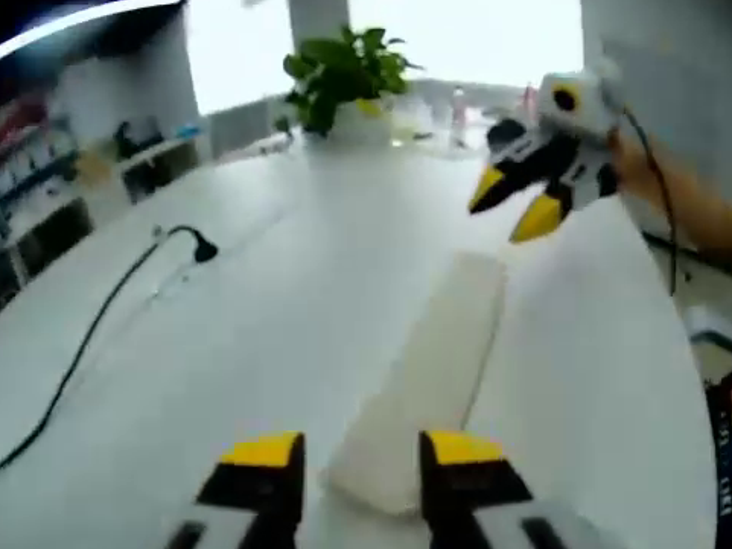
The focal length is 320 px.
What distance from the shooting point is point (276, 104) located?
252.0cm

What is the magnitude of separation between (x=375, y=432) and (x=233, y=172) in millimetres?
846

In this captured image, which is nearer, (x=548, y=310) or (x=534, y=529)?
(x=534, y=529)

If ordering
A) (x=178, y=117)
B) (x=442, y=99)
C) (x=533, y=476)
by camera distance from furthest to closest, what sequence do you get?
1. (x=178, y=117)
2. (x=442, y=99)
3. (x=533, y=476)

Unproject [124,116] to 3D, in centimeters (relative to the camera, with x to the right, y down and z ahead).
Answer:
(-348.0, -236.6, 319.7)

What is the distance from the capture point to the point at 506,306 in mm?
272

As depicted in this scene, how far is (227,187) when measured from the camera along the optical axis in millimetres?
682

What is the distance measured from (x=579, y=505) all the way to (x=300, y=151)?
1004 millimetres

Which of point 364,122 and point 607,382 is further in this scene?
point 364,122

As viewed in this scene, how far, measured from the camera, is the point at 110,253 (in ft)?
1.596

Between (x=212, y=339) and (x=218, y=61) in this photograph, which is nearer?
(x=212, y=339)

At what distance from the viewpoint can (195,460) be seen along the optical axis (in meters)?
0.169

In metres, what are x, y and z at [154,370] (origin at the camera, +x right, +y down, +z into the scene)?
(-0.197, 0.086, 0.239)

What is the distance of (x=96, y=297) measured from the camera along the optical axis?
357mm

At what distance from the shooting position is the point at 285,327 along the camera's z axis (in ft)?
0.908

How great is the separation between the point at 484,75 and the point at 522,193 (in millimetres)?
2008

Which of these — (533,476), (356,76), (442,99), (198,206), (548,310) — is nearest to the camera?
(533,476)

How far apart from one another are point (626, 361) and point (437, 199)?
362 millimetres

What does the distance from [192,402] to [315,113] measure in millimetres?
871

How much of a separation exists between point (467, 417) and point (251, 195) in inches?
22.47

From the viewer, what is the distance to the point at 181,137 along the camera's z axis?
250.6cm

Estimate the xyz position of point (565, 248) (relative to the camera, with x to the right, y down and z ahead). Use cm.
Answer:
(25.1, -3.6, 34.5)

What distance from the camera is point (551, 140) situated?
24.6 cm
